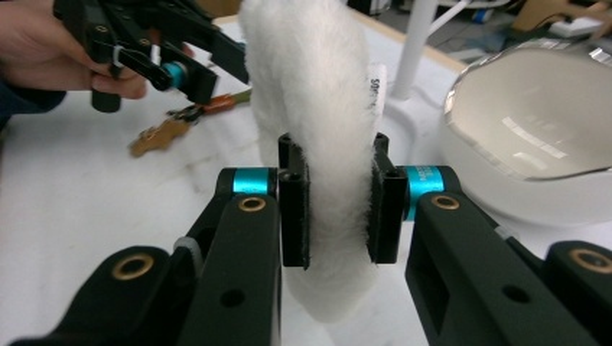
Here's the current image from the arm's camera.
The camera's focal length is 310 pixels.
Q1. Ranking point (374, 242) and point (71, 205) by distance from the camera, which comes out farther?
A1. point (71, 205)

Q2. What's the camera depth reading for point (324, 271)? Measure in centimetres. Just the number.
A2. 10.5

Q3. Kindly provide the distance between point (341, 114) and point (227, 124). Measure in centimetres. Just the number.
A3. 25.1

Q4. Which one is less deep in the scene, point (227, 124) or point (341, 114)?
A4. point (341, 114)

Q5. what depth is point (380, 302) at
Measure in centimetres. Just the number.
A5. 19.4

Q6. Now find how far point (324, 271) is from point (462, 84). Measure in centimetres. Just the number.
A6. 18.7

Q7. How far off is point (462, 84) from whoever took this picture? Measure in centimetres. Just the number.
A7. 22.4

Q8. how far is point (380, 302) from point (71, 205) in real life
Measure in centimetres. Just the number.
A8. 24.6

